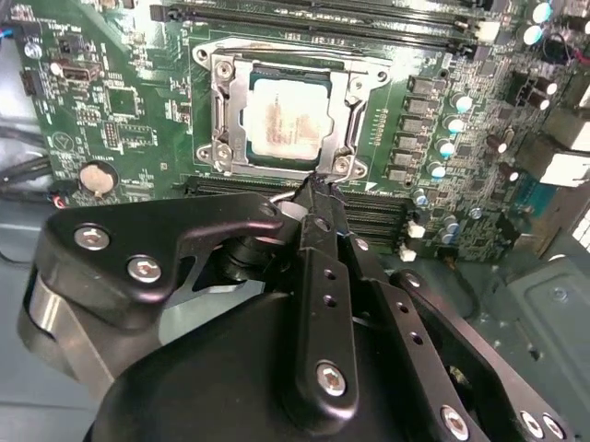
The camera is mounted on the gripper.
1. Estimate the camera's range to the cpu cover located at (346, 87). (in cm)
18.8
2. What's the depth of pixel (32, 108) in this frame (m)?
0.219
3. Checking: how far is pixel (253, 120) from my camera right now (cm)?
19.8
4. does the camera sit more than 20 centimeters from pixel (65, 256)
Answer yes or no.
no
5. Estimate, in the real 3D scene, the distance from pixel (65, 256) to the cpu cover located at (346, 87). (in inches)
6.3
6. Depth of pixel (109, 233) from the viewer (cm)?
7.3
